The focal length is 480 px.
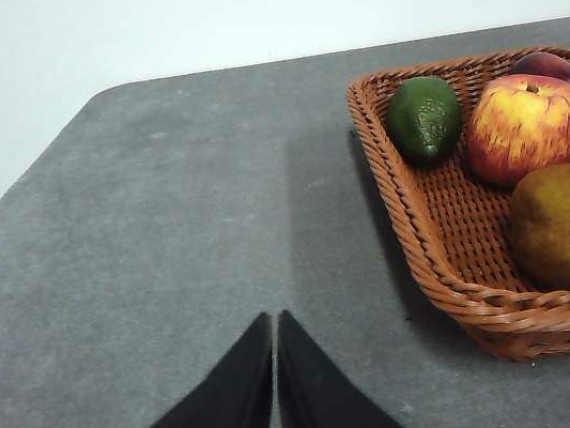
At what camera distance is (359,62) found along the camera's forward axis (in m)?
0.645

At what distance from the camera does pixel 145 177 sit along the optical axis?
1.479 ft

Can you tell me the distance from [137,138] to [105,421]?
0.352 m

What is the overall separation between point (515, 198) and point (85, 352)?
0.258 m

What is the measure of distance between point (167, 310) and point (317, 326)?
0.310 feet

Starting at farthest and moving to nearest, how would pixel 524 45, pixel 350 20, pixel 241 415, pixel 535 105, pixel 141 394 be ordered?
pixel 350 20, pixel 524 45, pixel 535 105, pixel 141 394, pixel 241 415

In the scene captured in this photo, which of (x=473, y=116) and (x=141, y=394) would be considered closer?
(x=141, y=394)

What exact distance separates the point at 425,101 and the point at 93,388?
11.31 inches

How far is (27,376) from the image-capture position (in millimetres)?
271

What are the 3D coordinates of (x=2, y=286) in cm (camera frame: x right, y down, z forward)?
(-20.0, 5.1, 34.2)

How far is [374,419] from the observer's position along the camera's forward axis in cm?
7.6

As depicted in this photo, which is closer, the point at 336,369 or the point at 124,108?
the point at 336,369

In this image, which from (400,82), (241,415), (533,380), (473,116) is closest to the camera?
(241,415)

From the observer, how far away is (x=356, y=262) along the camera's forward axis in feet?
1.026

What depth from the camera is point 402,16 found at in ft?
2.217

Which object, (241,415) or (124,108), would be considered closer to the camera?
(241,415)

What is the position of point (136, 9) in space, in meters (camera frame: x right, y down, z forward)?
(-0.200, -0.275, 0.649)

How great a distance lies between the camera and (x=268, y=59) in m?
0.697

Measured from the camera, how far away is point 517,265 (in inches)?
11.01

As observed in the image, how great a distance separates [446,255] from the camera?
0.967 feet

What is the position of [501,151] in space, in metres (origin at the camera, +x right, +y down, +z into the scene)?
(0.137, -0.040, 0.312)

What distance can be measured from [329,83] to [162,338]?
1.342 feet

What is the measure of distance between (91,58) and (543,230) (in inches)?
25.06
